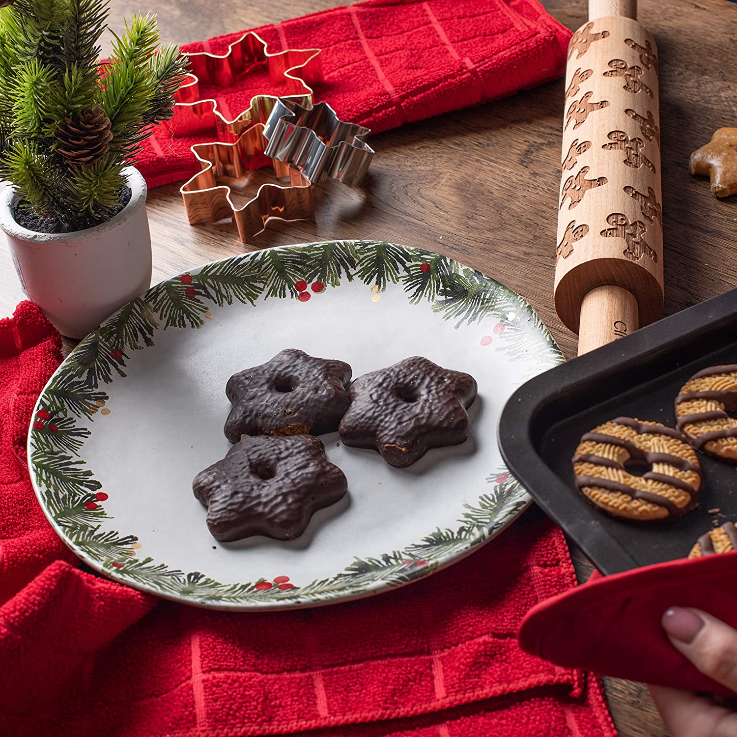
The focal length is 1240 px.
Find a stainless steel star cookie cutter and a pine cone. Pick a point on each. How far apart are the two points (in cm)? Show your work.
Stainless steel star cookie cutter: pixel (235, 167), depth ≈ 79.8 cm
Pine cone: pixel (84, 137), depth ≈ 60.5 cm
Offset across the image ≈ 5.6 cm
Depth offset = 79.8 − 60.5 = 19.3 cm
Distance = √(offset across the image² + depth offset²) = √(5.6² + 19.3²) = 20.1 cm
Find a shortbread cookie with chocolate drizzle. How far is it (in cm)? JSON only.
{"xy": [632, 488], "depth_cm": 52.9}
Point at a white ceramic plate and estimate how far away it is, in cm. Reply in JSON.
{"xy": [184, 407], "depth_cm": 64.4}
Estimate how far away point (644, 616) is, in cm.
47.3
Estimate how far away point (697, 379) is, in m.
0.56
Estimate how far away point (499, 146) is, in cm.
82.2
